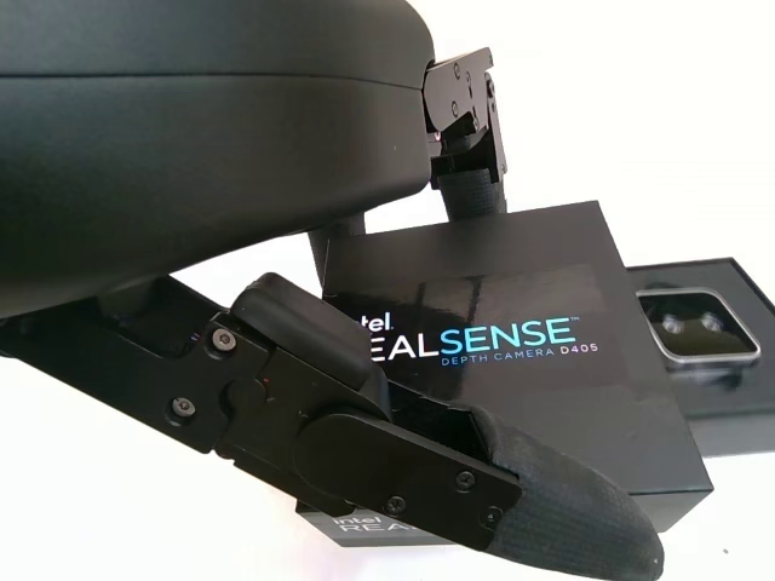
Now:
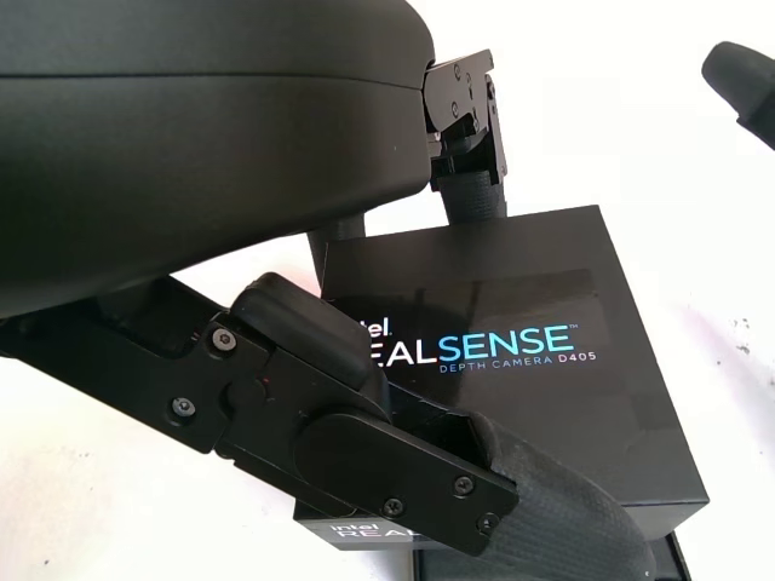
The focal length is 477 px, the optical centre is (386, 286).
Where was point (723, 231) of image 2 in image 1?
out of view
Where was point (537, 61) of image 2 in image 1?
[605, 47]
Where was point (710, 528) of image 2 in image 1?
out of view
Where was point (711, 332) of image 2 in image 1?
out of view
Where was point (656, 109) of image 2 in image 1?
[726, 71]
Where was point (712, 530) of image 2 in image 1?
out of view
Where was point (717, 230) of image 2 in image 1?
out of view
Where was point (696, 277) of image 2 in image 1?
out of view
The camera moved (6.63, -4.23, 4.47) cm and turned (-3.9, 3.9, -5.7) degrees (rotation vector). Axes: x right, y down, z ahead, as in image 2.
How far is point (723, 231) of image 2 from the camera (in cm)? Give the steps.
In image 1: out of view, so can't triangulate
Depth ≈ 26.2 cm
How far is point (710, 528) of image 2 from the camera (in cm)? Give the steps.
In image 1: out of view, so can't triangulate
Depth ≈ 16.6 cm
